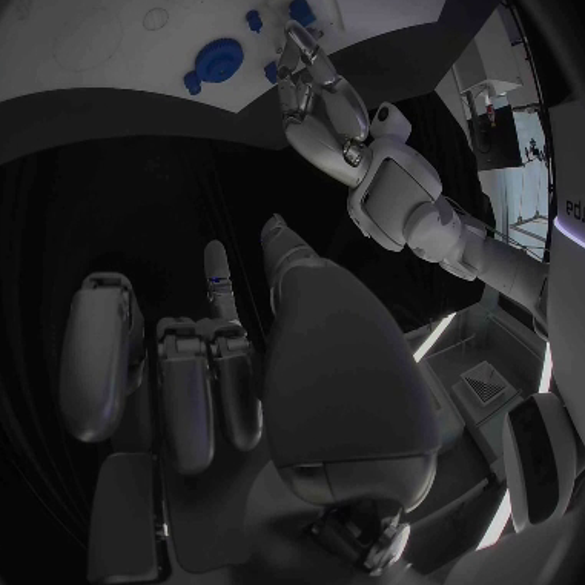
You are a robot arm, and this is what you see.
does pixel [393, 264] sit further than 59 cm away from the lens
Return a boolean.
True
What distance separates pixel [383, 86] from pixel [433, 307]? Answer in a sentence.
From pixel [383, 86] to pixel [433, 307] it is 118.8 cm.
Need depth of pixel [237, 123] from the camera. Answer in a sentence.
The range from the camera to pixel [237, 123] is 41.4 cm.
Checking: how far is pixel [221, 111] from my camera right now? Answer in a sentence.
The camera depth at pixel [221, 111] is 32.7 cm.
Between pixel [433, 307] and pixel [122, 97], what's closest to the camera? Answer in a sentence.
Between pixel [122, 97] and pixel [433, 307], the nearer to the camera turns out to be pixel [122, 97].
